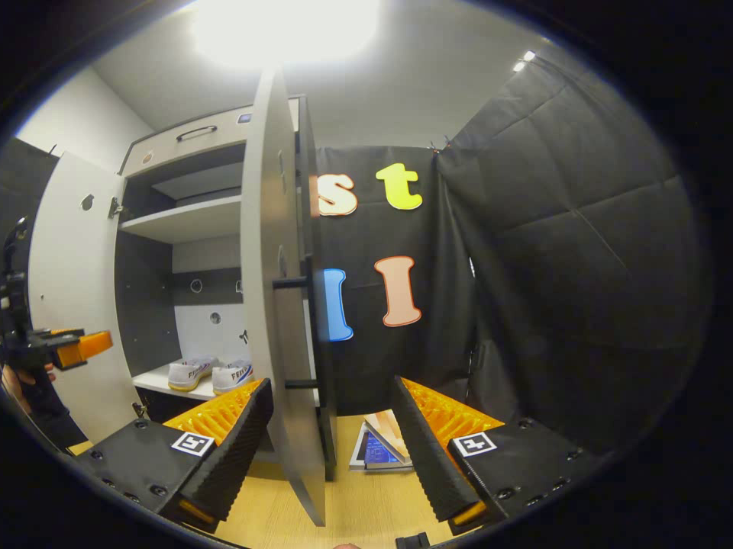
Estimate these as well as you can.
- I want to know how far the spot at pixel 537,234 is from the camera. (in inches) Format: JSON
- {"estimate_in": 23.6}
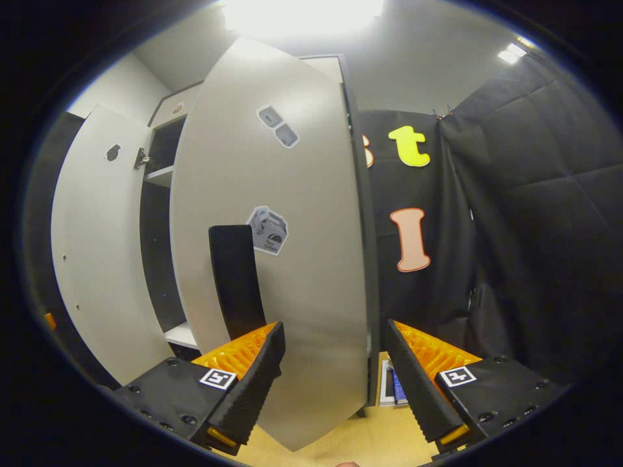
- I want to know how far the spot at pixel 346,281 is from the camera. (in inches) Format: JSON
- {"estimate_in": 11.8}
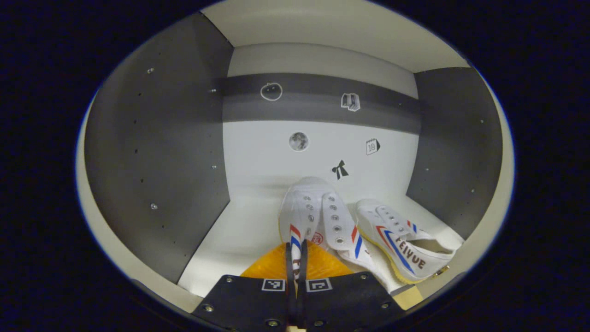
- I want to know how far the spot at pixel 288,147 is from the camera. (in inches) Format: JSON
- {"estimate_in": 13.3}
